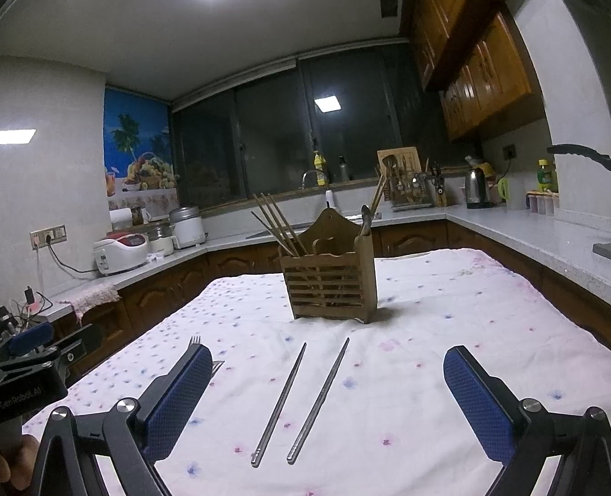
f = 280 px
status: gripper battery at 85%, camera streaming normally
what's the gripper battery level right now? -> it's at 85%
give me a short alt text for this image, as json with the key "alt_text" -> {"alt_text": "a robot gripper's view of a kitchen table with metal chopsticks and a wooden utensil holder"}
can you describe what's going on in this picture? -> it's a kitchen seen from a gripper with two blue-padded fingers, facing a table with a white patterned cloth. a wooden holder with chopsticks and utensils stands on the table, with two metal chopsticks and a fork lying in front of it. behind it there are counters with appliances, wooden cabinets and dark windows.
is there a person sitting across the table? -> no, nobody is sitting there.
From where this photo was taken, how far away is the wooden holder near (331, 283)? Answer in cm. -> 44.9 cm
